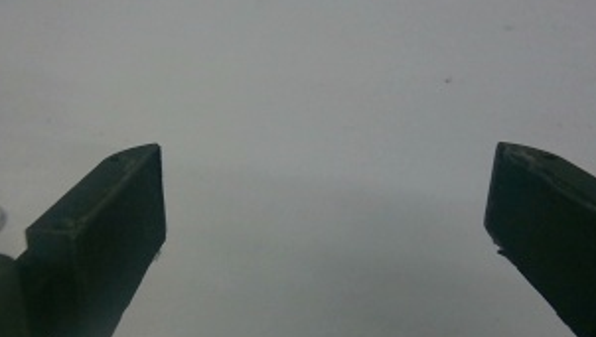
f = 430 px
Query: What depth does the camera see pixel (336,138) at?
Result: 19.9 centimeters.
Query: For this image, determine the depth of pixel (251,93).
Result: 22.1 centimeters.
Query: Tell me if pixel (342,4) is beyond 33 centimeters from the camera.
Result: No.
